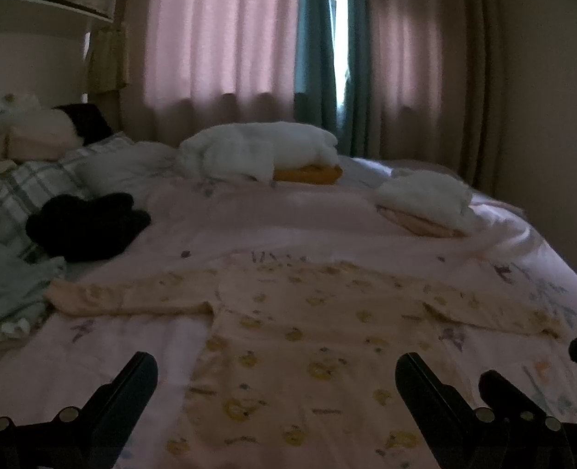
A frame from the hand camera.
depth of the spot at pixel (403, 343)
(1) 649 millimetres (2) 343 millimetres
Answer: (2) 343 millimetres
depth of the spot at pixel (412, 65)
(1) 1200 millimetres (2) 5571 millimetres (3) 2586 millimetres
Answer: (1) 1200 millimetres
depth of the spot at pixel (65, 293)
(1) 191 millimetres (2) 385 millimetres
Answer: (2) 385 millimetres
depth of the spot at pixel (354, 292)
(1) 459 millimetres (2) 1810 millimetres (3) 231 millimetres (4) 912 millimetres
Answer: (1) 459 millimetres
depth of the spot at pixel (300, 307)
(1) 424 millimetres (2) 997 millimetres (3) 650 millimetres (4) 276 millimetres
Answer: (1) 424 millimetres
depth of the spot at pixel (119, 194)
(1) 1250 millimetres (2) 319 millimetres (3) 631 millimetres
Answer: (3) 631 millimetres
